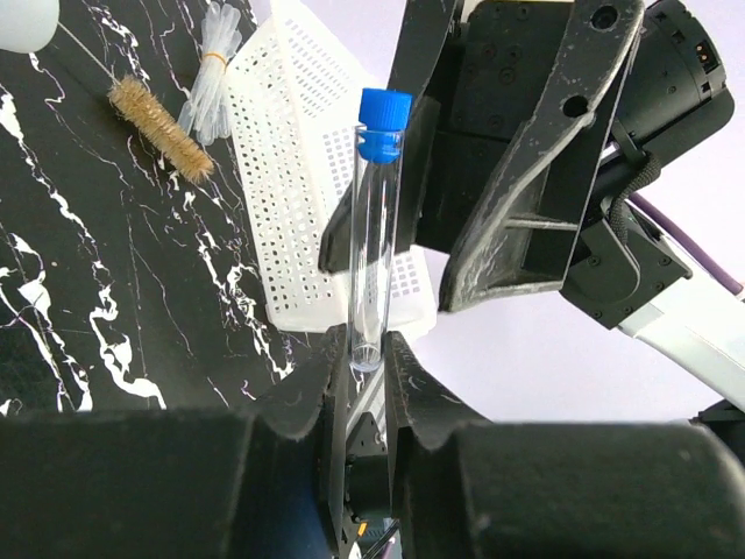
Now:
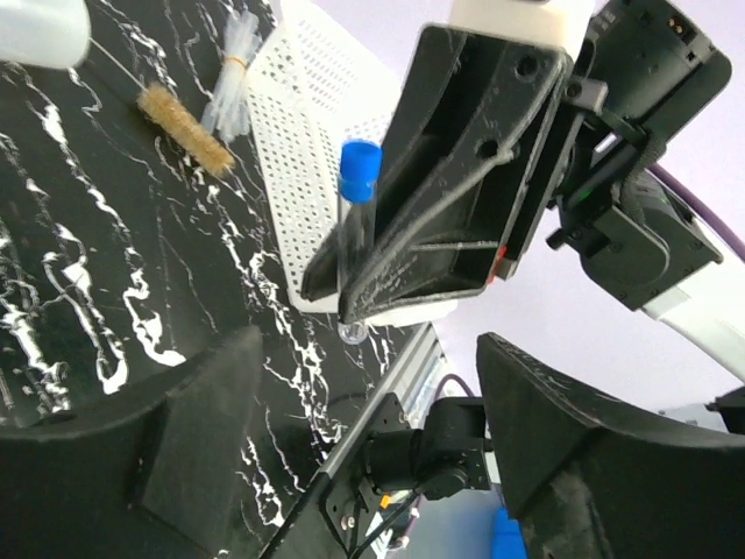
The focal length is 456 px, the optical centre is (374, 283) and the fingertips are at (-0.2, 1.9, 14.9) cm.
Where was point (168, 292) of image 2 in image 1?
[139, 312]
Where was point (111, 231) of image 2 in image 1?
[76, 242]
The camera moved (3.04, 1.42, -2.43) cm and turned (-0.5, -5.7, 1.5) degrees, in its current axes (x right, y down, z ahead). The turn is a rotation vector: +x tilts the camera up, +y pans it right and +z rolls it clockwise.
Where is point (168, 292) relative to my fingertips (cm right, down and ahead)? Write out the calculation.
In image 1: (139, 312)
Lens distortion: small
Corrected for the turn = (139, 312) rotated by (0.5, 5.7, -1.5) degrees = (195, 312)
Shift in x = 195 − 168 = 27 px
Pixels from centre = 195 − 374 = -179 px
Depth = (focal length × move right − pixels from centre × move ahead) / shift = (456 × 3.04 − (-179) × (-2.43)) / 27 = (1386.24 − 434.97) / 27 = 951.27 / 27 = 35.2 cm
Right of the camera = (x − centre x) × depth / focal length = (168 − 374) × 35.2 / 456 = -15.9 cm
Down from the camera = (y − centre y) × depth / focal length = (292 − 283) × 35.2 / 456 = 0.7 cm
Offset = (right, down, depth) − fingertips = (-15.9, 0.7, 35.2) − (-0.2, 1.9, 14.9) = (-15.7, -1.2, 20.3) cm
Is that point where the fingertips would close? no
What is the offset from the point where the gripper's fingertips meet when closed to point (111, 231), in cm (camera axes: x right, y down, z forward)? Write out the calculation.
In image 1: (76, 242)
Lens distortion: small
Corrected for the turn = (76, 242) rotated by (0.5, 5.7, -1.5) degrees = (136, 247)
Shift in x = 136 − 111 = 25 px
Pixels from centre = 136 − 374 = -238 px
Depth = (focal length × move right − pixels from centre × move ahead) / shift = (456 × 3.04 − (-238) × (-2.43)) / 25 = (1386.24 − 578.34) / 25 = 807.9 / 25 = 32.3 cm
Right of the camera ≈ -18.9 cm
Down from the camera ≈ -3.8 cm
Offset = (right, down, depth) − fingertips = (-18.9, -3.8, 32.3) − (-0.2, 1.9, 14.9) = (-18.7, -5.7, 17.4) cm
Is that point where the fingertips would close? no
